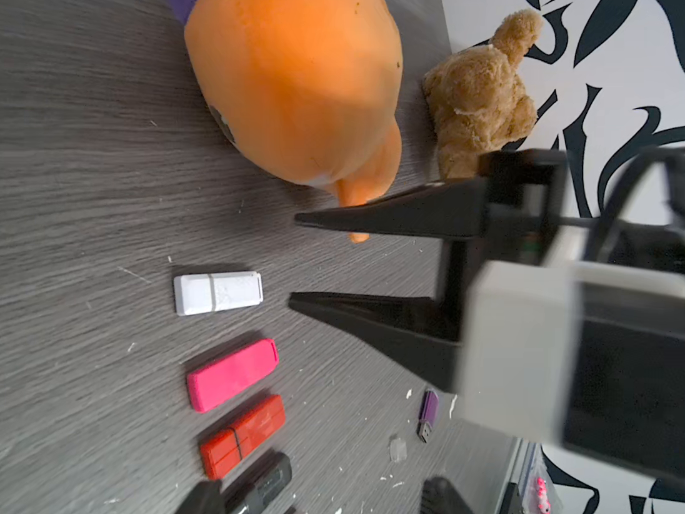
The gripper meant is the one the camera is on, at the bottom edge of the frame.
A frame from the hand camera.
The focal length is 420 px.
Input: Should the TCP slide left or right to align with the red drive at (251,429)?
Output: left
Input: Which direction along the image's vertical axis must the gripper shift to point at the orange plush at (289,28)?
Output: up
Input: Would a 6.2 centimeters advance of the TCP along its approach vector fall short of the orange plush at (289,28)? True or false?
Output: true
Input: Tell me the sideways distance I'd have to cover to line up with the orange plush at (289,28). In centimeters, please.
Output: left: 1.1 centimeters
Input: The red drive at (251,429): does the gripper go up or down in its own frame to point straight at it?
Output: down
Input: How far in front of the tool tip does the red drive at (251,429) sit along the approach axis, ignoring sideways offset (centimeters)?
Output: 10.0 centimeters
